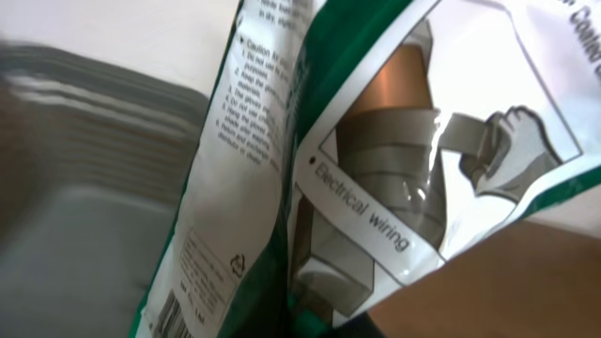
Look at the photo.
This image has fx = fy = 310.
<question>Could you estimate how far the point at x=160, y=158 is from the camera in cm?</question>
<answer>46.3 cm.</answer>
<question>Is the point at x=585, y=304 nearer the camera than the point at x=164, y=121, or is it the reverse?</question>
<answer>The point at x=164, y=121.</answer>
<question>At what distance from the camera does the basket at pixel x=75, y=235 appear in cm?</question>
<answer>47.2 cm.</answer>
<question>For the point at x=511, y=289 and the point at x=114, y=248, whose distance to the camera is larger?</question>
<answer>The point at x=511, y=289.</answer>
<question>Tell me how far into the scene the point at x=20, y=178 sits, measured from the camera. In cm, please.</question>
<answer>43.9 cm.</answer>
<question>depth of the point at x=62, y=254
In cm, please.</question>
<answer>44.9 cm.</answer>
